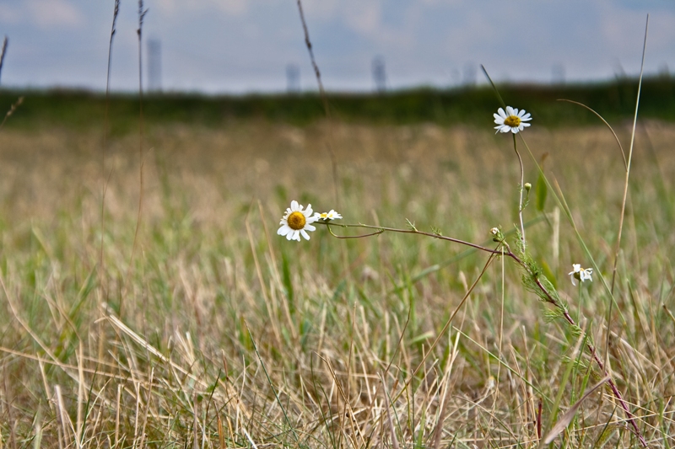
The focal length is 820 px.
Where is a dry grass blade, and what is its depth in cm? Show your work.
Pixel: (606, 124)
Edge pixels: (566, 98), (627, 169)
Size in the image = sqrt((627 - 566)^2 + (169 - 98)^2) = 94 px
Real size ≈ 7.1 cm
Depth = focal length * real size / size in the image = 820 * 7.1 / 94 = 61.9 cm
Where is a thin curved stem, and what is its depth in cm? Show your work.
Pixel: (537, 282)
Edge pixels: (316, 221), (645, 441)
Size in the image = sqrt((645 - 316)^2 + (441 - 221)^2) = 396 px
Real size ≈ 28.7 cm
Depth = focal length * real size / size in the image = 820 * 28.7 / 396 = 59.4 cm
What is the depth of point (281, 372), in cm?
78.7
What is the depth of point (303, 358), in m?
0.820
